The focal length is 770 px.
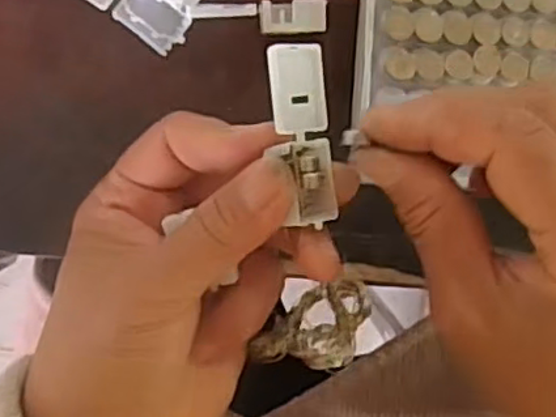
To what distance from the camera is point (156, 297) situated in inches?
9.28

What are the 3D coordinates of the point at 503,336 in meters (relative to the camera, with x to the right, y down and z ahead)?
(0.062, 0.035, 0.213)

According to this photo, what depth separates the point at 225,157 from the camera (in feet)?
0.790

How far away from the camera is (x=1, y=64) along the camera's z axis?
0.980ft

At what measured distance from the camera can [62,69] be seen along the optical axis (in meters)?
0.302

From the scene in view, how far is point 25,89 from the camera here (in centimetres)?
30.2

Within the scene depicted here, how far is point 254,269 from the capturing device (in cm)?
26.0

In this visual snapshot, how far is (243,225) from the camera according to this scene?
22.8 cm

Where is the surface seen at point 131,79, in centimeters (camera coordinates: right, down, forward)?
(-5.8, -5.2, 30.3)

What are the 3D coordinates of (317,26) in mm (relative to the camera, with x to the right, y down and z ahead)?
(15, -71, 296)

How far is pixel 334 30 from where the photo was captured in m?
0.305

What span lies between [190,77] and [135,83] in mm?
22

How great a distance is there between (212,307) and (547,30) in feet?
0.551

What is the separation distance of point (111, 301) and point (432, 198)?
10.1cm

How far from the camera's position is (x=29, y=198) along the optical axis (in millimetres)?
304
